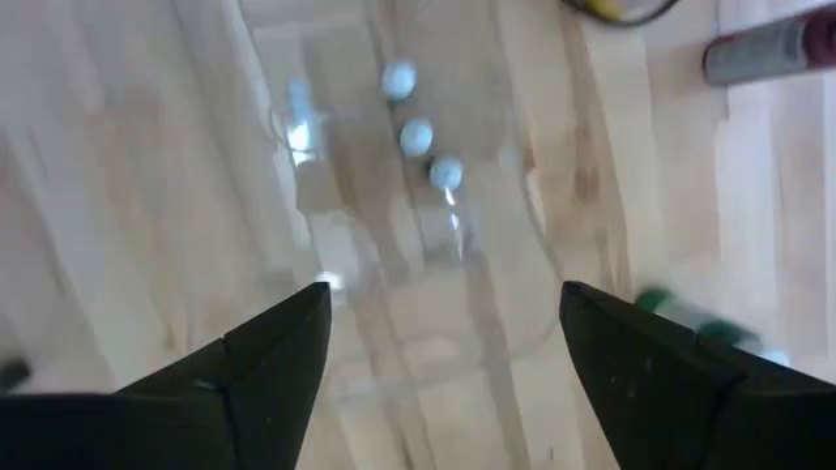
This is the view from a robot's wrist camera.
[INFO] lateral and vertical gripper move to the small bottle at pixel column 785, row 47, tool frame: Right by 19 cm, up by 7 cm.
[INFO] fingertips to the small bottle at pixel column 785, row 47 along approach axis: 16 cm.
